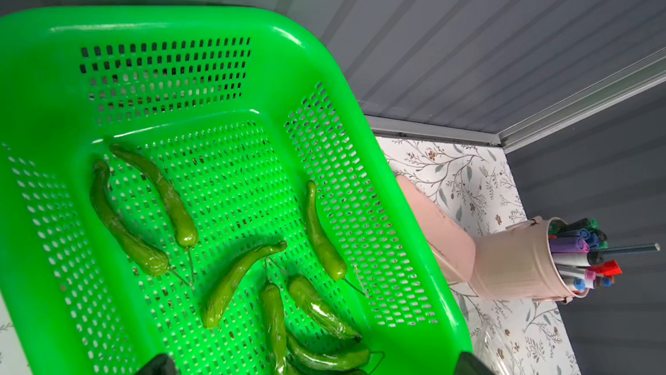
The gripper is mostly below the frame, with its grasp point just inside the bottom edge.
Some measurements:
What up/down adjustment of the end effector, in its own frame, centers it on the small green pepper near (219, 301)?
8.7 cm down
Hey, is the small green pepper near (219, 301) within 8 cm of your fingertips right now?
no
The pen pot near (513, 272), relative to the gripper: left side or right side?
right
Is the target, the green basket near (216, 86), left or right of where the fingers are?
left
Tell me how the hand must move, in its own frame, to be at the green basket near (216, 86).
9.1 cm left / 5.6 cm up / 23.4 cm forward
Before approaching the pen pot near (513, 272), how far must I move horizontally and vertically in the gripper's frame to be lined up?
26.5 cm right / 15.7 cm down
